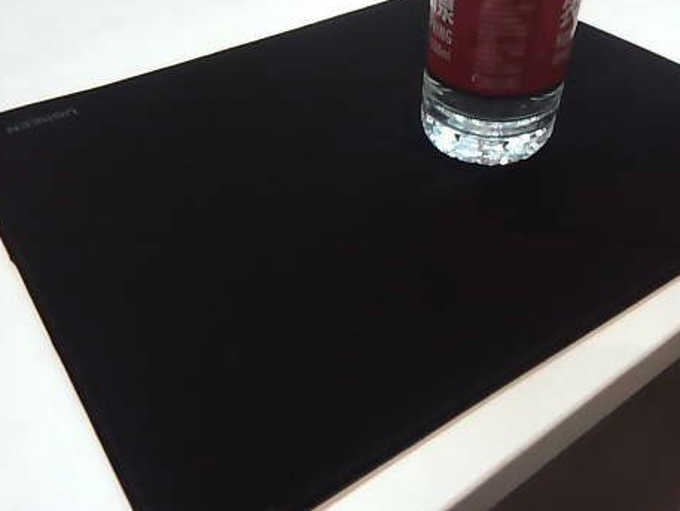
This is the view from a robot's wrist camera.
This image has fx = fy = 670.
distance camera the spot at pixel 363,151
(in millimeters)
about 331 millimeters
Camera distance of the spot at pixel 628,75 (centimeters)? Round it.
about 38 centimeters
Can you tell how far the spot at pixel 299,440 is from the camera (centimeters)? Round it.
about 21 centimeters
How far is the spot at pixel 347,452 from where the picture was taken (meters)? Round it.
about 0.21 meters
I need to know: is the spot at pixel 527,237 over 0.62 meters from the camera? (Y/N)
N
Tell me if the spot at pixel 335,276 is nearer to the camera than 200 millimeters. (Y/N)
N
